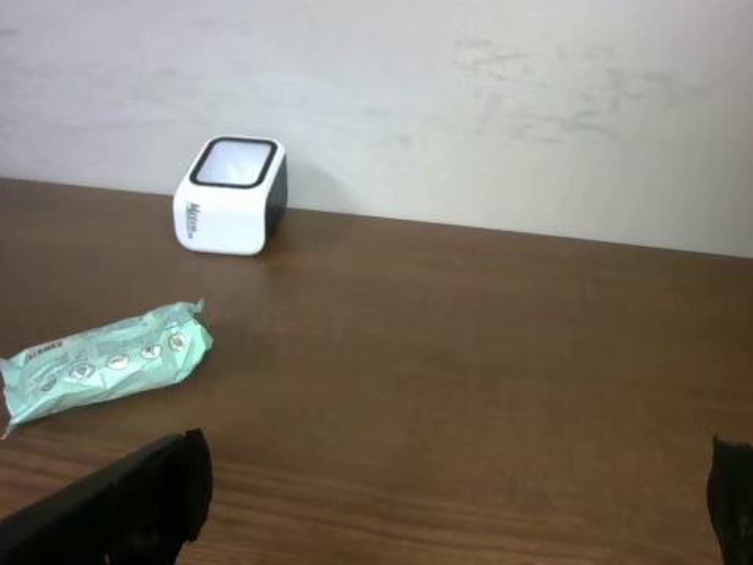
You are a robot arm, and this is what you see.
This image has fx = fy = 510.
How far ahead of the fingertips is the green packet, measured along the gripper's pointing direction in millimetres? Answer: Around 199 millimeters
